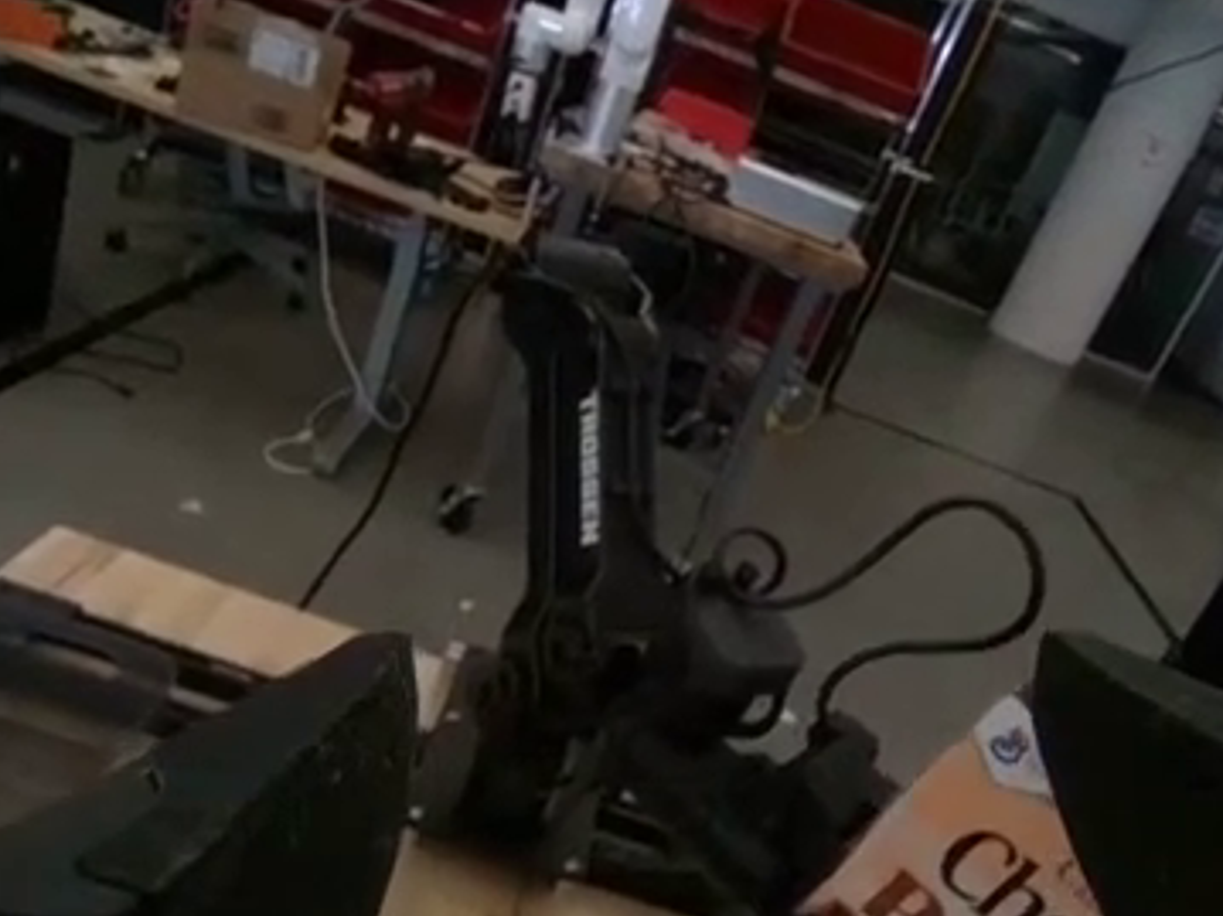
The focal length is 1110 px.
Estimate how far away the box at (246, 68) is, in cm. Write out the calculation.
True span: about 36.8 cm
Edges: (183, 54), (343, 91)
Apparent span = sqrt((343 - 183)^2 + (91 - 54)^2) = 164 px
Distance from the camera = focal length * true span / apparent span = 1110 * 36.8 / 164 = 249.1 cm
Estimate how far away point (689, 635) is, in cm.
54.9
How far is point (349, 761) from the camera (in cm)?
8.7
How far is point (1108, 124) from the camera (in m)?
5.191
